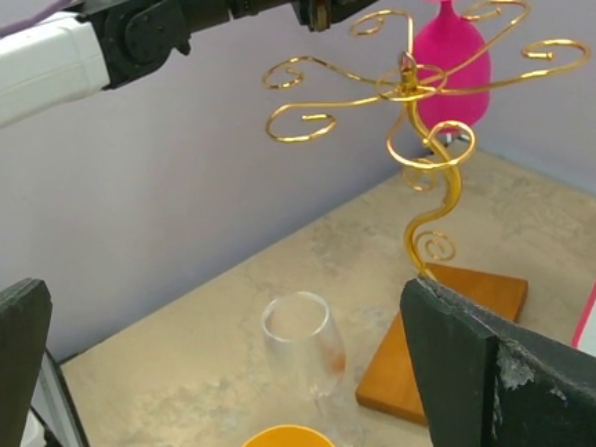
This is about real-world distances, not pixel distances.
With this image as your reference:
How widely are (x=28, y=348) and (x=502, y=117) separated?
892mm

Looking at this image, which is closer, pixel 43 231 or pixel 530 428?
pixel 530 428

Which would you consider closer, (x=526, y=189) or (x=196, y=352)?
(x=196, y=352)

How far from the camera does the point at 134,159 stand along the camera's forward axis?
29.97 inches

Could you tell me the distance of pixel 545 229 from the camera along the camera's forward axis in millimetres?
801

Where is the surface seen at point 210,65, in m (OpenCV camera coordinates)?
(-0.114, -0.203, 0.766)

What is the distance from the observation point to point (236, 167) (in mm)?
851

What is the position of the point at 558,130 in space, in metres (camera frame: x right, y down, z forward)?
(0.347, -0.126, 0.850)

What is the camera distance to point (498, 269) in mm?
760

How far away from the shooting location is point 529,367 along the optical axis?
0.093 metres

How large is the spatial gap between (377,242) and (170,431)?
14.83 inches

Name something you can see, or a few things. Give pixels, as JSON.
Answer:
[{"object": "glass", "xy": [455, 39]}]

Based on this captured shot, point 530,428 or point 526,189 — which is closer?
point 530,428

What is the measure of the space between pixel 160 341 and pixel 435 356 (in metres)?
0.693

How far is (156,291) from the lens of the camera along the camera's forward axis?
861mm

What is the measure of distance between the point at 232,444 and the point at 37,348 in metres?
0.536

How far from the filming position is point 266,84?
814 millimetres

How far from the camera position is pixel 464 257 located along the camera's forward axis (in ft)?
2.595
